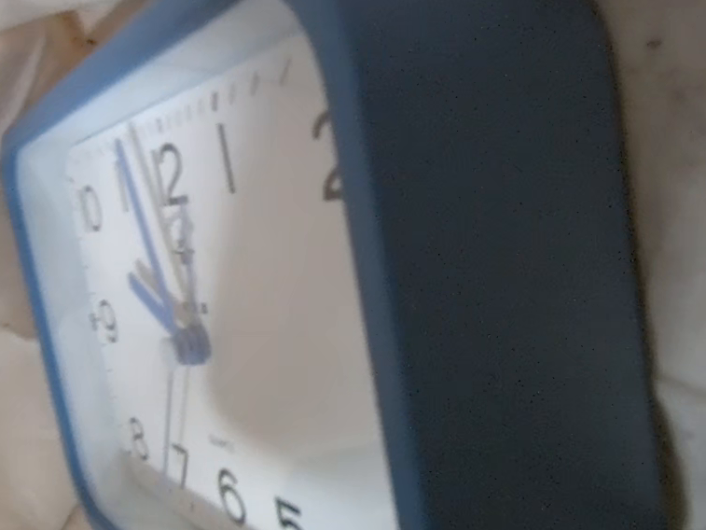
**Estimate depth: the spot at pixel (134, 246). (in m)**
0.139 m

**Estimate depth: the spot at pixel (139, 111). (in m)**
0.123 m

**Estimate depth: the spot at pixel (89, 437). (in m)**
0.178 m

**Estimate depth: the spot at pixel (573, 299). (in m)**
0.073 m

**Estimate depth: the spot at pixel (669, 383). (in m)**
0.083 m

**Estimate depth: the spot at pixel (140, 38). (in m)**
0.096 m

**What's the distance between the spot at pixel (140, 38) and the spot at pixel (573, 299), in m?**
0.072 m

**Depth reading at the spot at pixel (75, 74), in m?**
0.122 m

